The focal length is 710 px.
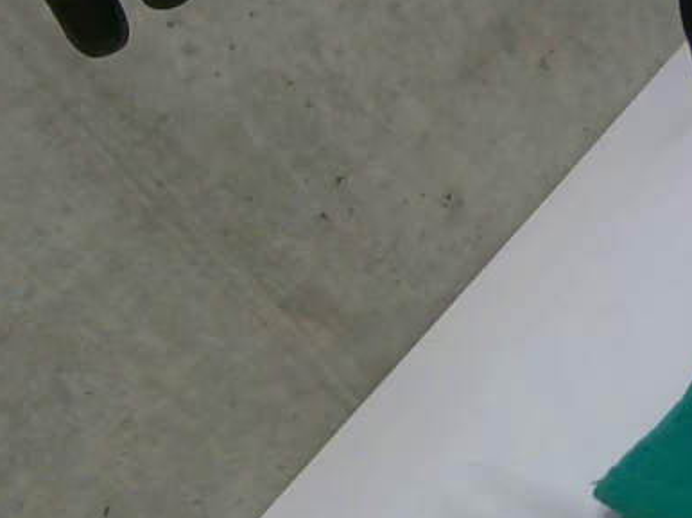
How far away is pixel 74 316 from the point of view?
60.2cm

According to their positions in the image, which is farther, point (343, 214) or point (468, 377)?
point (343, 214)

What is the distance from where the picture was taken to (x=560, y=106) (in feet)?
2.538

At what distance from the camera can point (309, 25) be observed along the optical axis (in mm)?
684

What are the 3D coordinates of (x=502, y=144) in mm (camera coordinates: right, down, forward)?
(169, -124, 746)

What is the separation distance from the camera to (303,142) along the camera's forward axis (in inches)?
26.58

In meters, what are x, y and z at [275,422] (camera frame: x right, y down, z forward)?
(-0.063, 0.146, 0.650)

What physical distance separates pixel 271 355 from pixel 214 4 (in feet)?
1.098

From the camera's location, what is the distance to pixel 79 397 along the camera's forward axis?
0.599 m

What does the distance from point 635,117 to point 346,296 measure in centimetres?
37.3

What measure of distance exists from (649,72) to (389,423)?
1.771 feet

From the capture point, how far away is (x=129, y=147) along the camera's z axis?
624 mm

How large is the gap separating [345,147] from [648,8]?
44.3cm

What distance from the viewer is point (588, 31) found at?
795 millimetres

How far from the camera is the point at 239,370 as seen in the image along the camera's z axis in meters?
0.643

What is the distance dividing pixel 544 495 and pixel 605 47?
60.7cm

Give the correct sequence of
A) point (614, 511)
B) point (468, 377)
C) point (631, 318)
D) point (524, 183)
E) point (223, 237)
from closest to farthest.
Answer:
1. point (614, 511)
2. point (631, 318)
3. point (468, 377)
4. point (223, 237)
5. point (524, 183)

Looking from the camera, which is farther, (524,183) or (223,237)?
(524,183)

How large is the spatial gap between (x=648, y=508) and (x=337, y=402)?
1.335 ft

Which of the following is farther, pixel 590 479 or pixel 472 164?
pixel 472 164

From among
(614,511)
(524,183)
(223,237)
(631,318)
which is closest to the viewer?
(614,511)

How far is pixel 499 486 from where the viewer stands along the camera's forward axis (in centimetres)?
39.9

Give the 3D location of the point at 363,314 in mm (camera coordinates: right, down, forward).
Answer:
(17, 52, 683)
